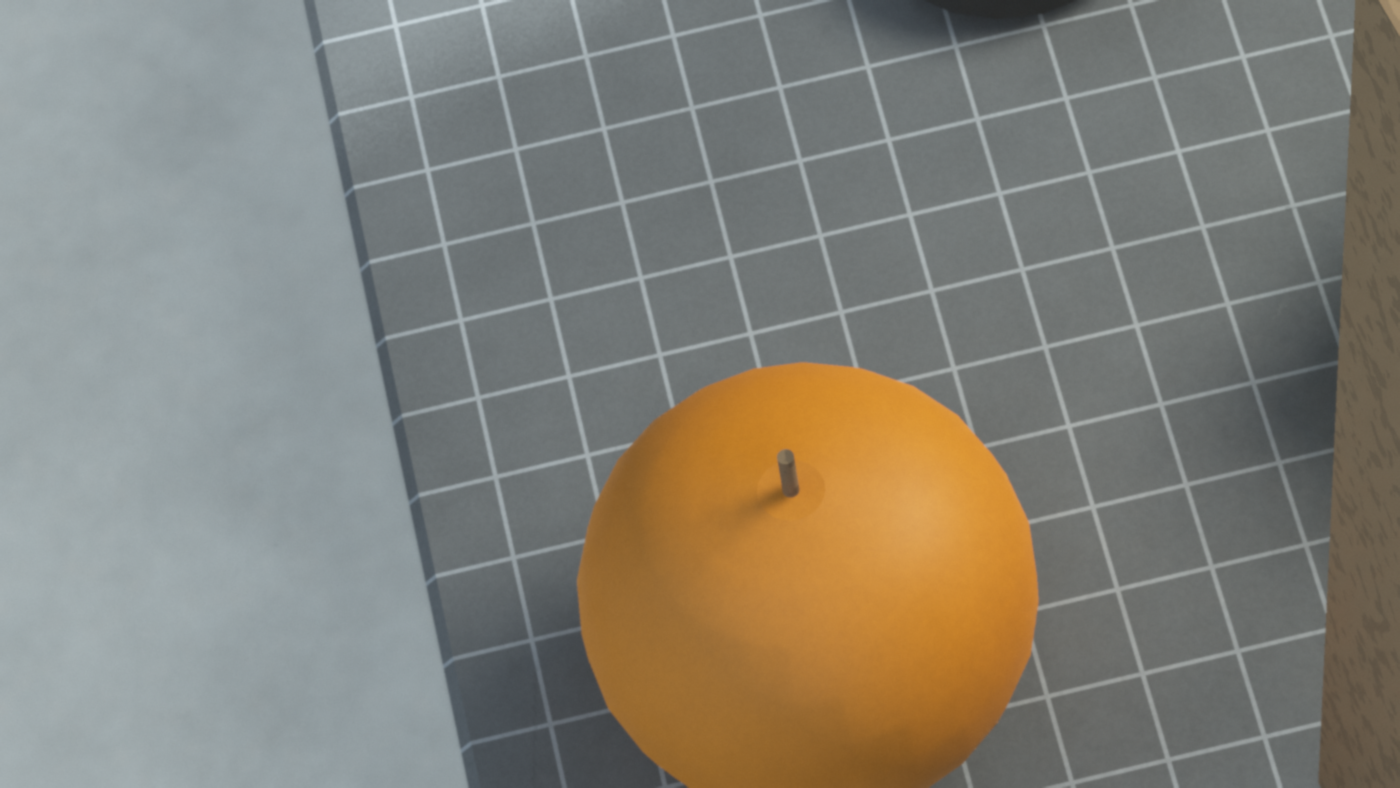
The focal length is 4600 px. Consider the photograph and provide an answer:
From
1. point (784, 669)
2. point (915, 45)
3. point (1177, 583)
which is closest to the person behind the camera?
point (784, 669)

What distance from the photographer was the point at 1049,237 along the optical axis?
768mm

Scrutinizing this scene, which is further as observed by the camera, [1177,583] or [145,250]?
[145,250]

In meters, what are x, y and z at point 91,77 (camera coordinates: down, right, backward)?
(-0.119, -0.229, -1.729)

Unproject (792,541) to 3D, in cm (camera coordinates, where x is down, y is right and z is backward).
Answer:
(2.2, 1.4, -67.1)

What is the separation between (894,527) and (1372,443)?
3.78 inches

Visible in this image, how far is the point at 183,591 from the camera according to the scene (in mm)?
1616

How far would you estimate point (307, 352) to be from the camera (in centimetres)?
166.0

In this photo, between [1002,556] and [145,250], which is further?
[145,250]

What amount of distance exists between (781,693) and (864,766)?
1.9cm

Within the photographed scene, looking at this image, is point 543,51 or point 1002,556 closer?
point 1002,556

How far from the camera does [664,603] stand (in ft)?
2.218

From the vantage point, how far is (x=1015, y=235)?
0.769 meters

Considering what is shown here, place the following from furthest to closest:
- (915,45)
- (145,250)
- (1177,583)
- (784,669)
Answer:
(145,250) → (915,45) → (1177,583) → (784,669)

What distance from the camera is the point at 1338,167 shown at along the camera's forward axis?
769mm

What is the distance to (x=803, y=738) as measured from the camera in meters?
0.675

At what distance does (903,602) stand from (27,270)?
1.058 metres

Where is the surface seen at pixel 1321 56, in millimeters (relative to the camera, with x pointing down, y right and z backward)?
(-57, 105, -781)

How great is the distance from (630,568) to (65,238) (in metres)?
1.041

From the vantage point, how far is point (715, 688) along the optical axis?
26.53 inches

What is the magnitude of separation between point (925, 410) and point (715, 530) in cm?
4.0

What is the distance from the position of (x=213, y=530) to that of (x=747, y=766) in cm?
96.3

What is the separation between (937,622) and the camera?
2.210 feet
